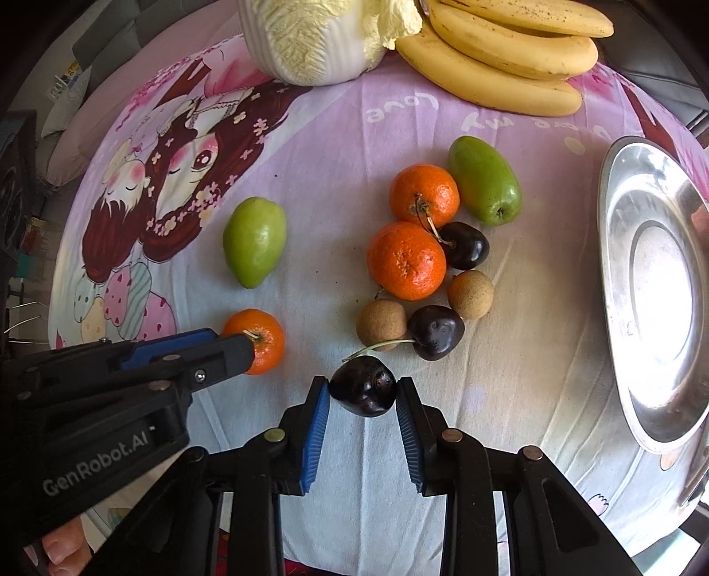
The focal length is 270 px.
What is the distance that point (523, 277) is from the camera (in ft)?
0.443

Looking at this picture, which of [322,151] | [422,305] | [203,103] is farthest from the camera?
[203,103]

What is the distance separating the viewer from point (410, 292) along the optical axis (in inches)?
4.85

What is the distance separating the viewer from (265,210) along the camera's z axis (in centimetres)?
13.9

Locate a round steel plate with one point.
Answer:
[655,292]

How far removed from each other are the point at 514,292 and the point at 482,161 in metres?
0.074

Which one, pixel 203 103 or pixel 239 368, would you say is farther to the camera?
pixel 203 103

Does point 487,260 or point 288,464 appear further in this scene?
point 487,260

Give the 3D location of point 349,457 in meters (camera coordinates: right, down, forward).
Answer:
(-0.006, 0.084, 0.143)

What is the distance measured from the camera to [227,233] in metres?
0.139

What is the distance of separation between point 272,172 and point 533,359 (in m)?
0.207

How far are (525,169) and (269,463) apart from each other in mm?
205

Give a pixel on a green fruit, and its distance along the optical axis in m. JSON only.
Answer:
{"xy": [484, 179], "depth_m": 0.118}

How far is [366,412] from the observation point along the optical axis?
114 mm

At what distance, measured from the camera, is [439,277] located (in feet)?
0.404

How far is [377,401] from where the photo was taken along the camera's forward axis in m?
0.111

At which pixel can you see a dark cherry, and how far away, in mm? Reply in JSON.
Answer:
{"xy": [364, 388], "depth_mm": 110}

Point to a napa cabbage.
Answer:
[319, 40]

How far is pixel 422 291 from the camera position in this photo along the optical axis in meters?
0.123

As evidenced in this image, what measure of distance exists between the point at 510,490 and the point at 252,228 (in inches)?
6.42

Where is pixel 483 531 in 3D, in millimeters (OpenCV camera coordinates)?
(26, 47, 39)
